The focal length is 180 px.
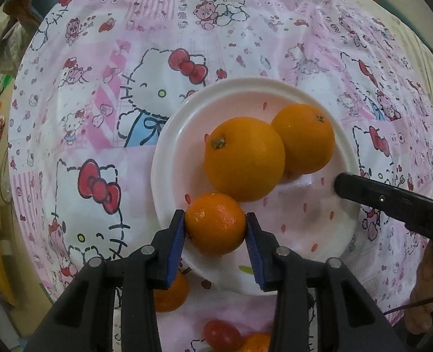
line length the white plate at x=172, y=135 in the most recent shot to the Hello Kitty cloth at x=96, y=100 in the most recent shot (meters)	0.093
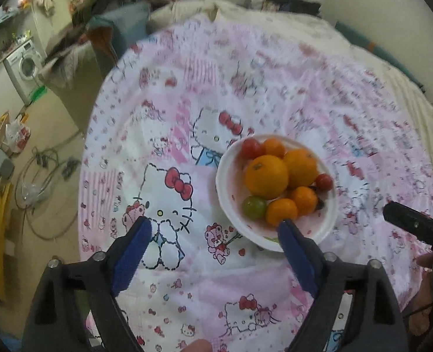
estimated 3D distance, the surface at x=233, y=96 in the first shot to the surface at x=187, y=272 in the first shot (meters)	0.163
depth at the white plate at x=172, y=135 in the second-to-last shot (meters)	0.140
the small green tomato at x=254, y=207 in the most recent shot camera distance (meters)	0.231
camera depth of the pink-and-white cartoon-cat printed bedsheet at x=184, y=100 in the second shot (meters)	0.332
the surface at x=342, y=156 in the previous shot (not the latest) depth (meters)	0.158
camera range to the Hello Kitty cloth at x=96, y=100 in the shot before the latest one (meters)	0.138
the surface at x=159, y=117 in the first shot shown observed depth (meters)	0.157
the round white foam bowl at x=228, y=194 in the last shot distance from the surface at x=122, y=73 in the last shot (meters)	0.315
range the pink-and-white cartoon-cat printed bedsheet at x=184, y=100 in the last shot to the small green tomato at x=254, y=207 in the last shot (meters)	0.244
